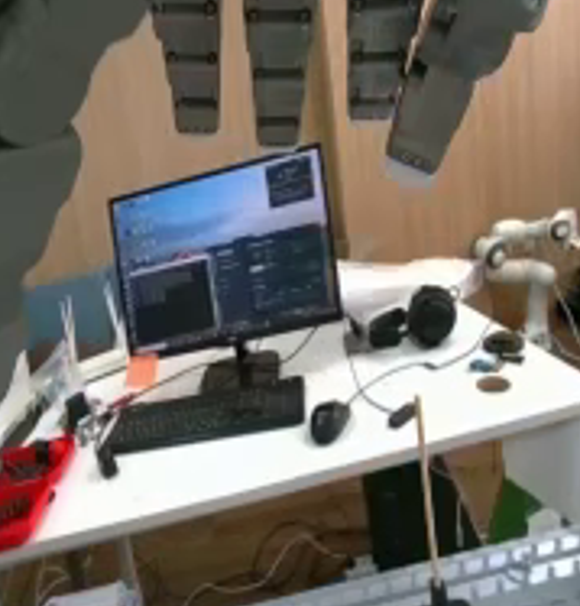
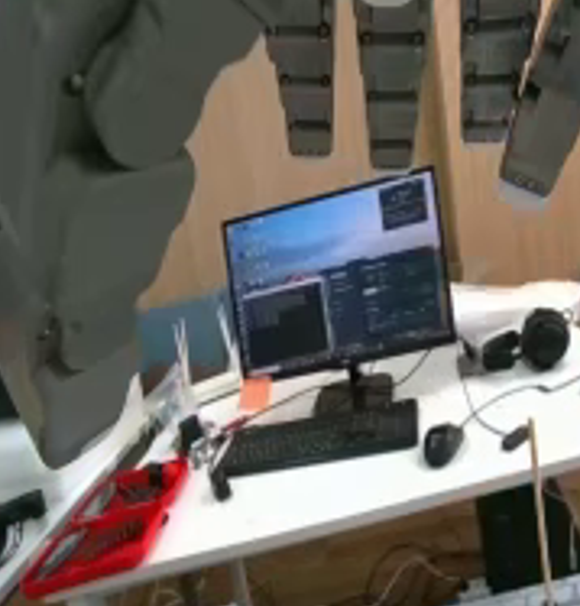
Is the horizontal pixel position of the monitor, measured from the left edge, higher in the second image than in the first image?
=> yes
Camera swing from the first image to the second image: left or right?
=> left
